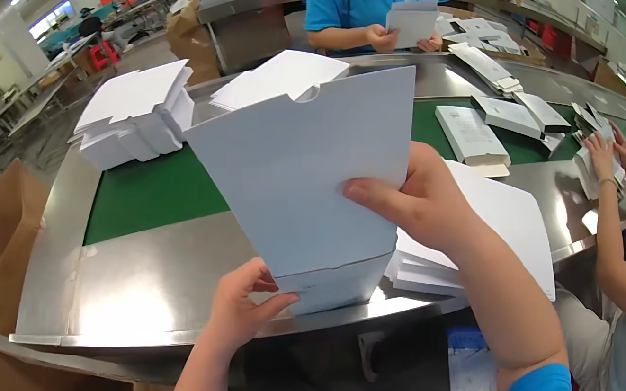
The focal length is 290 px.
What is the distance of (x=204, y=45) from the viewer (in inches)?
73.56

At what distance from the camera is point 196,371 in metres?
0.26

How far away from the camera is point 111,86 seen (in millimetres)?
590

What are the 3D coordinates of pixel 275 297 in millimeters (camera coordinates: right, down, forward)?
(-39, 109, 296)

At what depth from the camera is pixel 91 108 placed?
0.56 metres

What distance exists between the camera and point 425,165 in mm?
186

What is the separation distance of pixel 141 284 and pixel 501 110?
89.4 cm

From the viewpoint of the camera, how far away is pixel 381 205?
18.2 centimetres

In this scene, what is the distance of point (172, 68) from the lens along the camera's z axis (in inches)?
22.05

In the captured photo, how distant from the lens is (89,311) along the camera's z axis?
16.34 inches

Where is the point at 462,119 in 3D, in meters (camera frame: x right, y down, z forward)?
(0.359, -0.190, 0.614)

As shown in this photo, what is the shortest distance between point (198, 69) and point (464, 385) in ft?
7.98

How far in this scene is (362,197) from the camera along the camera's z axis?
0.18m

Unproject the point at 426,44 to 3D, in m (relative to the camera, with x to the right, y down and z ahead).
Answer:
(0.320, -0.414, 0.668)
